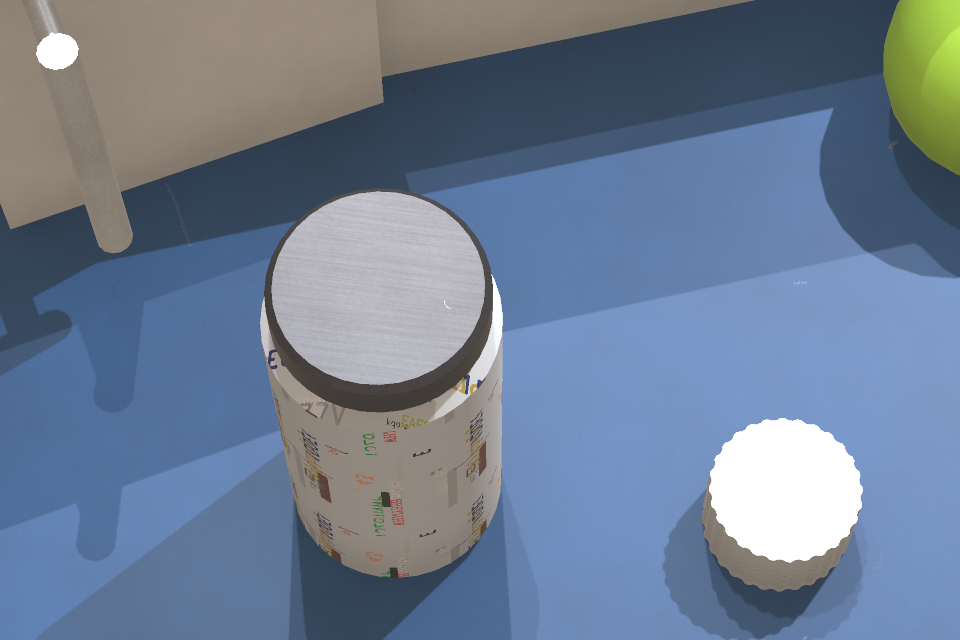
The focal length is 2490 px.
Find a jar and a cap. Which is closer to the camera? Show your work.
Jar: at (387, 379), depth ≈ 61.3 cm
Cap: at (781, 504), depth ≈ 72.0 cm
Depths: 61.3 < 72.0
Closer to the camera: jar
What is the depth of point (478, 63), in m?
0.81
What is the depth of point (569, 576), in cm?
73.9
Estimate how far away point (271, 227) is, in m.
0.79
